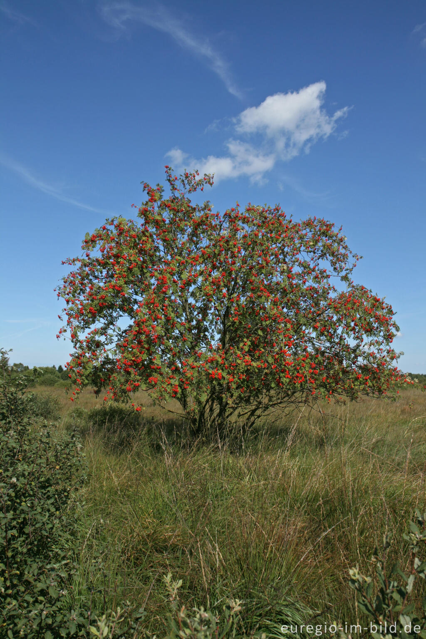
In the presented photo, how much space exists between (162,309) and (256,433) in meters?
2.98

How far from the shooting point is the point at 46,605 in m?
2.25

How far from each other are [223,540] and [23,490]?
1.66 metres

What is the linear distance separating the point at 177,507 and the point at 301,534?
119 cm

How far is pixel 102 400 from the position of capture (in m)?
16.2

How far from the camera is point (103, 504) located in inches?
168

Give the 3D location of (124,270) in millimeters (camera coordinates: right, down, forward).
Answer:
(-1503, -831, 6355)

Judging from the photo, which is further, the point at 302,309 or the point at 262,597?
the point at 302,309

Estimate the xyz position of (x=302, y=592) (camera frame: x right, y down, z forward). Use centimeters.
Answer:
(63, 193, 264)

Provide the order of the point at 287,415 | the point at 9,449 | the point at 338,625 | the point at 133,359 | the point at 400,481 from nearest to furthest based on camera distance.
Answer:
the point at 338,625
the point at 9,449
the point at 400,481
the point at 133,359
the point at 287,415

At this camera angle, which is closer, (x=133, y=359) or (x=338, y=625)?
(x=338, y=625)

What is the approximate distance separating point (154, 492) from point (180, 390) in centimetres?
173

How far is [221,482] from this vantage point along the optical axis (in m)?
4.24

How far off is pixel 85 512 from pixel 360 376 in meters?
4.63

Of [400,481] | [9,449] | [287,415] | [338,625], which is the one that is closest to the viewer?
[338,625]

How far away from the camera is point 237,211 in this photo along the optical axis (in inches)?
274

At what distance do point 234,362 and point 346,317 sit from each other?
6.71 feet

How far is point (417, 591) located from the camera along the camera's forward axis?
2.61 m

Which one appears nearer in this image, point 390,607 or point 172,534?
point 390,607

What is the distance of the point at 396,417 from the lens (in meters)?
10.4

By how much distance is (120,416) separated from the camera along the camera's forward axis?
1039cm

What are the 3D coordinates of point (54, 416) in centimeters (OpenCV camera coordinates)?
(-453, 277, 1067)

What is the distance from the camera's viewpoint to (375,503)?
3736 mm
